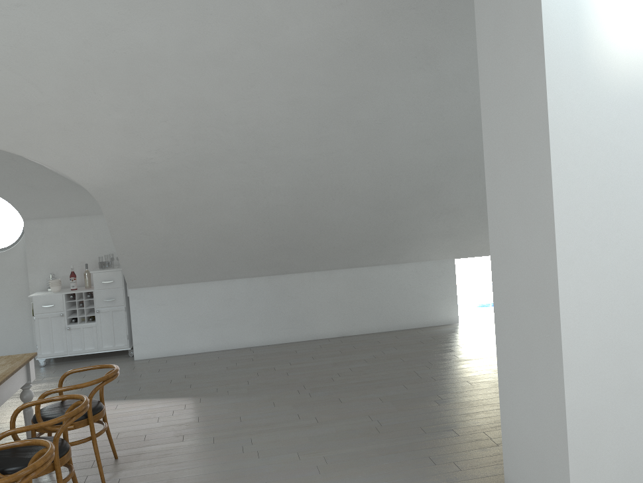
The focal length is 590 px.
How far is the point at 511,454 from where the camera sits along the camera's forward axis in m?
3.54

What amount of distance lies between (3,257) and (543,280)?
24.0 feet

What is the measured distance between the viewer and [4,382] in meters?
4.04

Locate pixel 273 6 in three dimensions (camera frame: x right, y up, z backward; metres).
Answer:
(-0.36, 1.77, -4.37)

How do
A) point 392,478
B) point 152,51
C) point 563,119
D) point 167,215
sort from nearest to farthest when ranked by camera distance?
point 563,119 → point 392,478 → point 152,51 → point 167,215

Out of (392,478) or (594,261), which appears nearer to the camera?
(594,261)

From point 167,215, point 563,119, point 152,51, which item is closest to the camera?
point 563,119

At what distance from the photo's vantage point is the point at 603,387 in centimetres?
296

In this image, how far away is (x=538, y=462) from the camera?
324cm

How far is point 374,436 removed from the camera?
4541 millimetres

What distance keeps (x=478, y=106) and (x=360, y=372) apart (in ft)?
9.75

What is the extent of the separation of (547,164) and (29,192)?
21.9 ft

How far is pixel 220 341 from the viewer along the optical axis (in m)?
7.67

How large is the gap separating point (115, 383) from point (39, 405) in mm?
2626

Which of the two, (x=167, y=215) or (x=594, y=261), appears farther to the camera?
(x=167, y=215)

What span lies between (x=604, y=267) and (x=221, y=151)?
146 inches

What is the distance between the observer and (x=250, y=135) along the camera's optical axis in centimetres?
549

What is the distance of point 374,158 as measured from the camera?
19.9 feet

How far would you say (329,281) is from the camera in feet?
25.9

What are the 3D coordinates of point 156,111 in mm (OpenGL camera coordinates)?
(-1426, 1127, -5046)

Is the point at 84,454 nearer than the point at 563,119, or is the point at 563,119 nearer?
the point at 563,119

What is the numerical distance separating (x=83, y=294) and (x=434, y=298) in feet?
15.8

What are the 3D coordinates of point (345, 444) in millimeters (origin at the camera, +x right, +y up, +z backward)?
(180, -1513, -4433)
